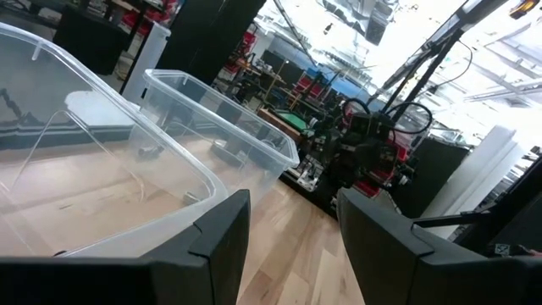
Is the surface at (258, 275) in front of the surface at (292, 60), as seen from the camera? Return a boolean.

True

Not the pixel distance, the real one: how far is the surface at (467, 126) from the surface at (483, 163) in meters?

About 1.29 metres.

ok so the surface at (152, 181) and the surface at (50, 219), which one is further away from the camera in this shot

The surface at (152, 181).

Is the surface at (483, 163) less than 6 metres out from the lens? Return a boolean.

True

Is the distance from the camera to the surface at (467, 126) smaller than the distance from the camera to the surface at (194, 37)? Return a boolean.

False

